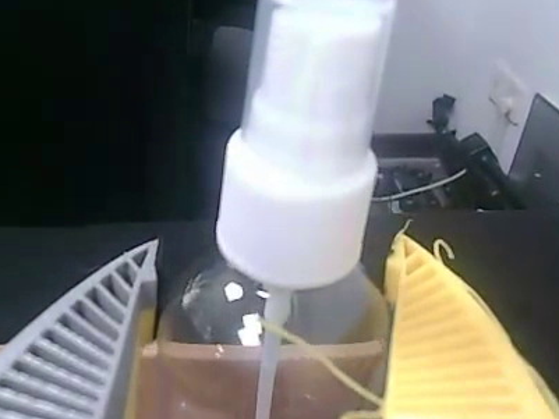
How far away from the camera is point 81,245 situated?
285 millimetres

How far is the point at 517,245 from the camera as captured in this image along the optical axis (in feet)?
0.95

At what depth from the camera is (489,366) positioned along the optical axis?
0.10 m

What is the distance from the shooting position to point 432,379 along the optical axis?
0.10m

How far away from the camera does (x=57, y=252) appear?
11.00 inches

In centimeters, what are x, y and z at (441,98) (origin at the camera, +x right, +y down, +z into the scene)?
(40.4, -28.0, 159.1)

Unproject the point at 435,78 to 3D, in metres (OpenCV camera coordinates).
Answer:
(0.384, -0.323, 1.561)

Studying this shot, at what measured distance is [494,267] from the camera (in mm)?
275

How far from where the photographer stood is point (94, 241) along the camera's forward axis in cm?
28.9

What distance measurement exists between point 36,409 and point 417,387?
0.05 metres

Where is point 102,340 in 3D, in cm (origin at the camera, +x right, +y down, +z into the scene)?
(-2.7, 2.0, 9.9)

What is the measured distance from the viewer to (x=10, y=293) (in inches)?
10.04

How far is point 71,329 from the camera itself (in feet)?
0.33
